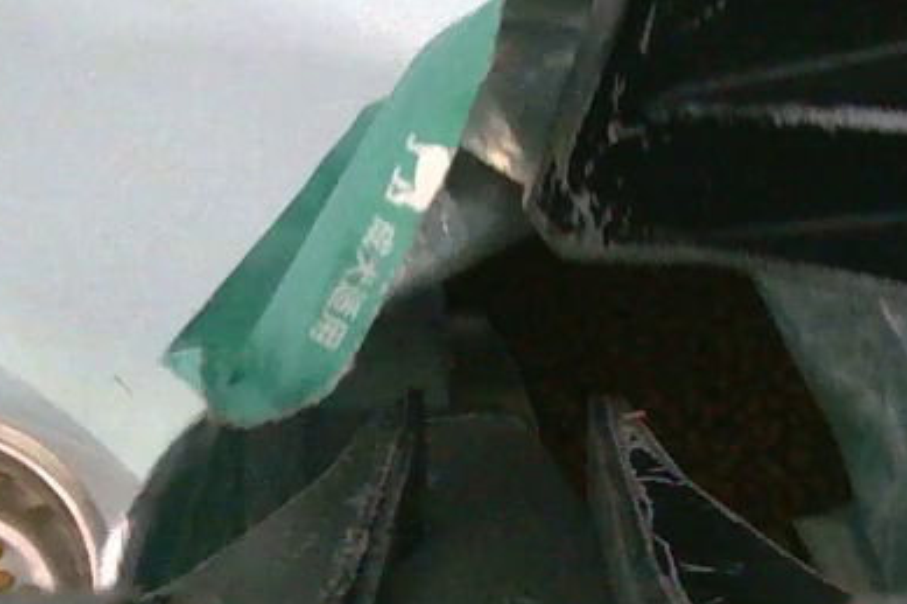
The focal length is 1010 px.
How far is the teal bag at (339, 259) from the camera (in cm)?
11.7
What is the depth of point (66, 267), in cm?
41.6
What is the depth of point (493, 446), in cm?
13.6
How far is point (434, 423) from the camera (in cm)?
14.0
